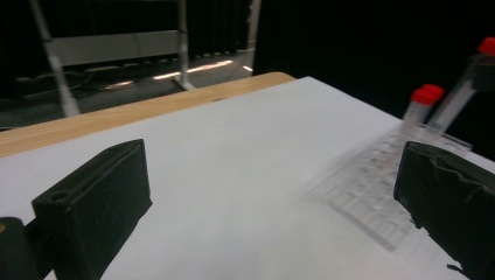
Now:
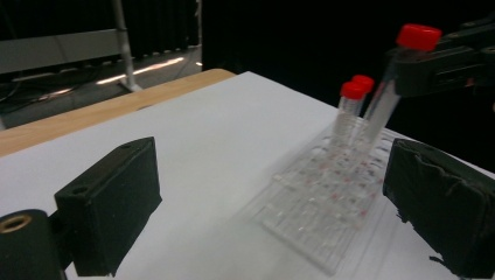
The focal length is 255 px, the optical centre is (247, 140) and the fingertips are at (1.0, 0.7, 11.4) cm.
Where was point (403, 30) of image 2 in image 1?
[485, 42]
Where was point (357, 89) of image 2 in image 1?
[428, 95]
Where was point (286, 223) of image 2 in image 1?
[353, 203]
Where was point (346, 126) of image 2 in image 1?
[411, 129]
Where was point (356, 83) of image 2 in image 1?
[427, 90]
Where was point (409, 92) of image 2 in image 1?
[487, 87]
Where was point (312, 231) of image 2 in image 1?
[378, 210]
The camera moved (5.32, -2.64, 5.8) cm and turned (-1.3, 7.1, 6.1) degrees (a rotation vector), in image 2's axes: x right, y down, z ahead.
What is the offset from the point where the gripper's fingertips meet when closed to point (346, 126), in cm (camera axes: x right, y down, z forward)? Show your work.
Same point in image 1: (411, 129)
Lens distortion: small, but the parallax is too slight for a reliable depth
Depth ≈ 27.0 cm
Right of the camera = (x - centre x) · depth / focal length = (346 - 247) · 27.0 / 255 = 10.5 cm
Down from the camera = (y - centre y) · depth / focal length = (126 - 140) · 27.0 / 255 = -1.5 cm
Offset = (right, down, depth) - fingertips = (10.5, -1.5, 27.0) - (1.0, 0.7, 11.4) = (9.5, -2.2, 15.6) cm
Is that point where the fingertips would close? no
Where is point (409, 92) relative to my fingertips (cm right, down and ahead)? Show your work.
Same point in image 1: (487, 87)
Lens distortion: too large to triangulate
Depth ≈ 16.1 cm
Right of the camera = (x - centre x) · depth / focal length = (409 - 247) · 16.1 / 255 = 10.2 cm
Down from the camera = (y - centre y) · depth / focal length = (92 - 140) · 16.1 / 255 = -3.0 cm
Offset = (right, down, depth) - fingertips = (10.2, -3.0, 16.1) - (1.0, 0.7, 11.4) = (9.2, -3.7, 4.7) cm
Is that point where the fingertips would close? no
